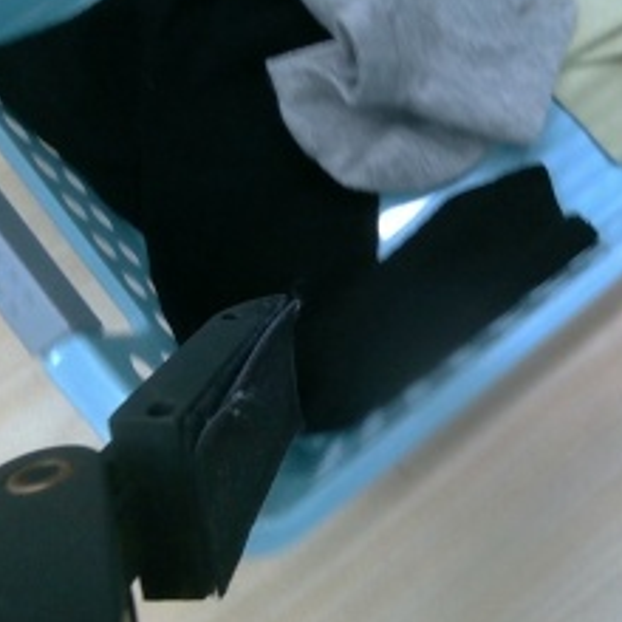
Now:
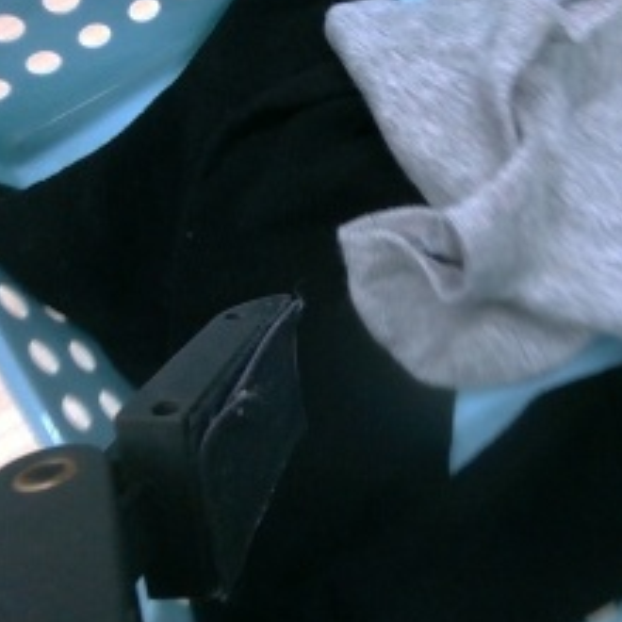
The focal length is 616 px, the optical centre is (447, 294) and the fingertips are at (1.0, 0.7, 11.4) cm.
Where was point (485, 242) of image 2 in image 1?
[368, 37]
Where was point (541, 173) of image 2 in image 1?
out of view
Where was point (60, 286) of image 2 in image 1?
[53, 123]
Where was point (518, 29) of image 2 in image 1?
out of view
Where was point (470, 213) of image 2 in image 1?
[354, 13]
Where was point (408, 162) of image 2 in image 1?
[315, 6]
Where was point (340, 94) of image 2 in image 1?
out of view
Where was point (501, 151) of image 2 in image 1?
out of view
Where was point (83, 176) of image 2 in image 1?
[59, 44]
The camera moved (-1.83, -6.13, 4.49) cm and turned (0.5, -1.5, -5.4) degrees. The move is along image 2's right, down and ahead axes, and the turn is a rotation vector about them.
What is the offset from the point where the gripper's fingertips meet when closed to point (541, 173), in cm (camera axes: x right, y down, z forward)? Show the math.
Match in image 1: out of view, so can't triangulate
Depth ≈ 15.0 cm
Right of the camera = (x − centre x) × depth / focal length = (541 − 447) × 15.0 / 616 = 2.3 cm
Down from the camera = (y − centre y) × depth / focal length = (173 − 294) × 15.0 / 616 = -2.9 cm
Offset = (right, down, depth) − fingertips = (2.3, -2.9, 15.0) − (1.0, 0.7, 11.4) = (1.3, -3.6, 3.6) cm
Between the fingers? no
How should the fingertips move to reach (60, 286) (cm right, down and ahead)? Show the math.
Match in image 1: (53, 123)
Lens distortion: small
With the camera's turn undone = (53, 123) rotated by (-0.5, 1.5, 5.4) degrees = (93, 97)
Disparity in y = 97 − 286 = -189 px
Pixels from centre = 97 − 294 = -197 px
Depth = (focal length × move down − pixels from centre × move ahead) / disparity = (616 × (-6.13) − (-197) × 4.49) / (-189) = (-3776.08 − (-884.53)) / (-189) = -2891.55 / (-189) = 15.3 cm
Right of the camera = (x − centre x) × depth / focal length = (60 − 447) × 15.3 / 616 = -9.6 cm
Down from the camera = (y − centre y) × depth / focal length = (286 − 294) × 15.3 / 616 = -0.2 cm
Offset = (right, down, depth) − fingertips = (-9.6, -0.2, 15.3) − (1.0, 0.7, 11.4) = (-10.6, -0.9, 3.9) cm
Between the fingers? no
